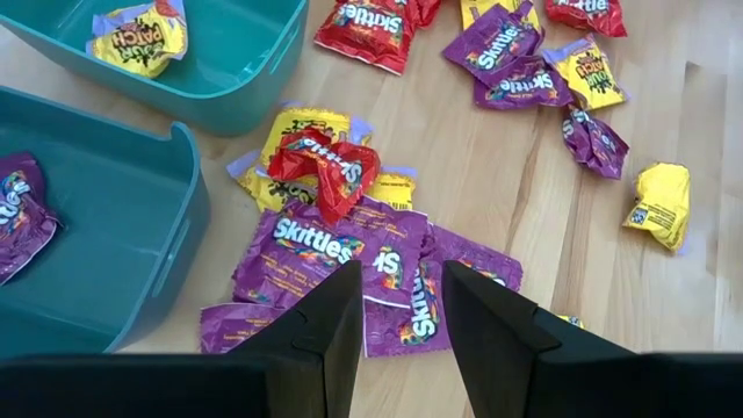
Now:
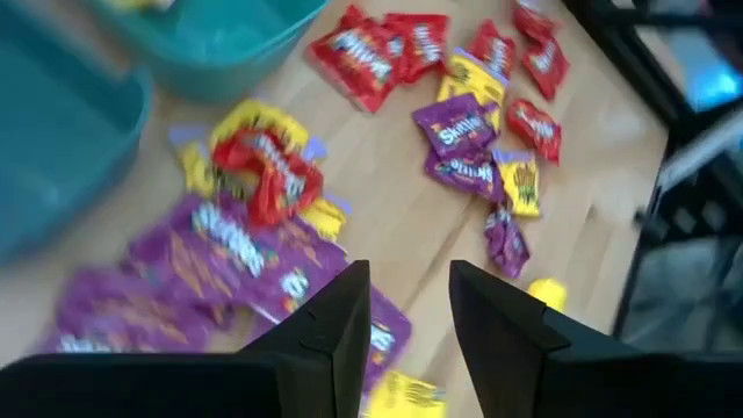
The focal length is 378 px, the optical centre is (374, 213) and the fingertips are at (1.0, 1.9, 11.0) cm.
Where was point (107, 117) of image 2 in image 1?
[167, 175]
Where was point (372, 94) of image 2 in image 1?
[393, 53]
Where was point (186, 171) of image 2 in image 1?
[254, 195]
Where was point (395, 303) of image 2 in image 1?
[495, 248]
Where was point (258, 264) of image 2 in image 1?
[346, 255]
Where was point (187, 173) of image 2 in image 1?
[255, 197]
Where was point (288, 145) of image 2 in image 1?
[333, 136]
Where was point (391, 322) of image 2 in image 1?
[497, 267]
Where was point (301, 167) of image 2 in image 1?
[352, 152]
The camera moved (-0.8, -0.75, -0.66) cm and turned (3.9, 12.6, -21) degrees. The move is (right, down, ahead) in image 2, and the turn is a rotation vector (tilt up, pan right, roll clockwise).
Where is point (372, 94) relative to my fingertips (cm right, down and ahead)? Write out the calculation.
Same point in image 1: (393, 53)
Lens distortion: small, but the shift is too small to rely on once the turn is undone
Depth ≈ 34.2 cm
Right of the camera = (x - centre x) × depth / focal length = (372 - 374) × 34.2 / 378 = -0.2 cm
Down from the camera = (y - centre y) × depth / focal length = (94 - 213) × 34.2 / 378 = -10.8 cm
From the fingertips = (right, down, depth) - fingertips = (-0.2, -10.8, 34.2) - (1.0, 1.9, 11.0) = (-1.2, -12.7, 23.2) cm
Between the fingers? no
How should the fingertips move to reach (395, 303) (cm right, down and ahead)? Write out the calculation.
Same point in image 1: (495, 248)
Lens distortion: small
With the camera's turn undone = (495, 248) rotated by (-3.9, -12.6, 21) degrees = (386, 297)
Shift in x = 386 - 395 = -9 px, too small to triangulate
Depth ≈ 31.7 cm
Right of the camera = (x - centre x) × depth / focal length = (395 - 374) × 31.7 / 378 = 1.8 cm
Down from the camera = (y - centre y) × depth / focal length = (303 - 213) × 31.7 / 378 = 7.5 cm
From the fingertips = (right, down, depth) - fingertips = (1.8, 7.5, 31.7) - (1.0, 1.9, 11.0) = (0.8, 5.6, 20.7) cm
Between the fingers? no
